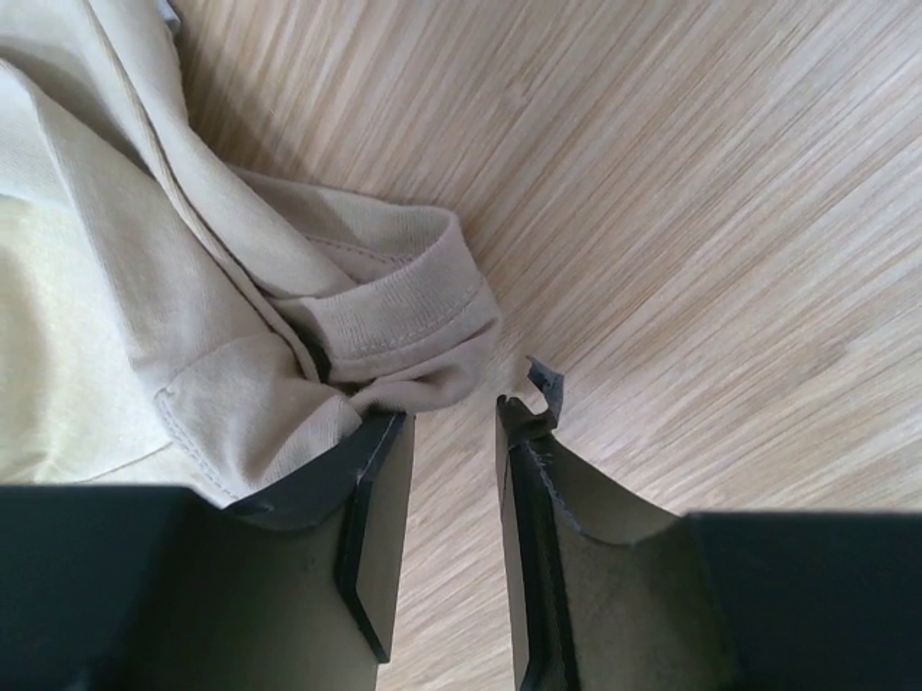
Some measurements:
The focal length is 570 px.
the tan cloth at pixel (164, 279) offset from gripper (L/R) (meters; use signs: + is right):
-0.074
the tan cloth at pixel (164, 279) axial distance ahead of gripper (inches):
0.9
